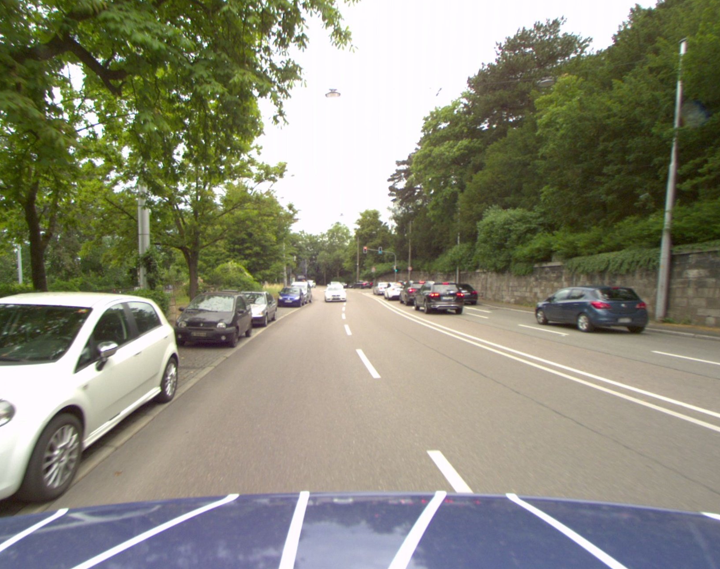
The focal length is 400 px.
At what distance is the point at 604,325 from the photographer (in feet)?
41.8

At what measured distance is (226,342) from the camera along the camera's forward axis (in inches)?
381

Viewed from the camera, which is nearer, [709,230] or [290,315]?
[709,230]

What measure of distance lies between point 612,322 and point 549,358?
4.35m

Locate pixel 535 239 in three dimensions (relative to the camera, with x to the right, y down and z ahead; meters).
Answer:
(10.18, -2.66, 26.01)

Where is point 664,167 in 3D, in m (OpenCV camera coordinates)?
(11.88, -4.63, 18.07)

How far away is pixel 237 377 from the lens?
737 cm

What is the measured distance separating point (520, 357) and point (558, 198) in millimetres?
17633

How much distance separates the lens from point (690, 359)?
967 centimetres

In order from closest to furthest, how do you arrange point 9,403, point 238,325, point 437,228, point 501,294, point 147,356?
point 9,403 < point 147,356 < point 238,325 < point 501,294 < point 437,228

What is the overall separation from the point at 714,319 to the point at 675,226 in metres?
3.07

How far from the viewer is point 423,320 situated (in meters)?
18.7

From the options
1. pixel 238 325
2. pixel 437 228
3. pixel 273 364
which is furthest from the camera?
pixel 437 228

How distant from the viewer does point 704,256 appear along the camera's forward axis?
1417cm

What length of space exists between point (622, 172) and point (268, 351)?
15129 millimetres

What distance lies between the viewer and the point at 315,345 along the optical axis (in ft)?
36.8

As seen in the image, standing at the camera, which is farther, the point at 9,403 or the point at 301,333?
the point at 301,333

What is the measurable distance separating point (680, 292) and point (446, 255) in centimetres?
3206

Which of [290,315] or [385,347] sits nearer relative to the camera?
[385,347]

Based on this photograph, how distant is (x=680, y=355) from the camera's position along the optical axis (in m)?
10.2

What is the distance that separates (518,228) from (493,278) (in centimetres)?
622

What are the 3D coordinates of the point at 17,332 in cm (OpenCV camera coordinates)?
(-312, 43, 324)

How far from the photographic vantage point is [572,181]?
21.5 metres
